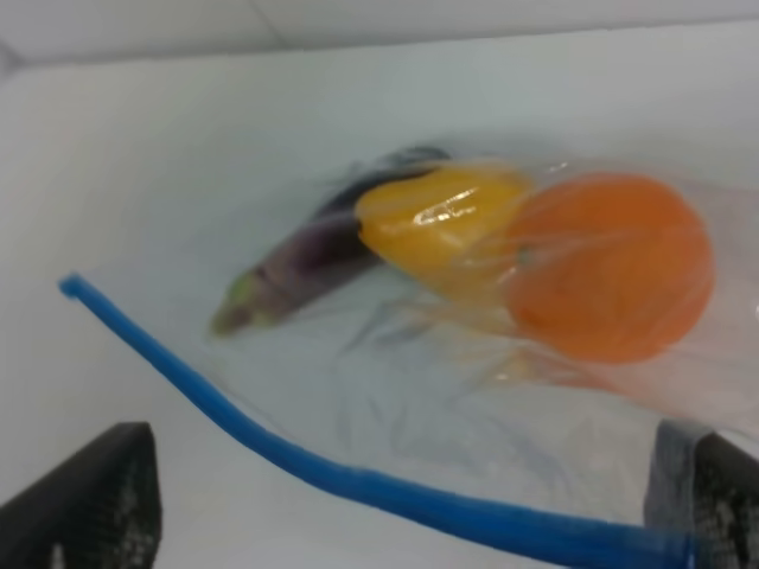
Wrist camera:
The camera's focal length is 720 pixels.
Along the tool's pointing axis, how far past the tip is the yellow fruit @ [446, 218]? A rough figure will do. 0.22 meters
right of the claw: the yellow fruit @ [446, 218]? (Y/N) Y
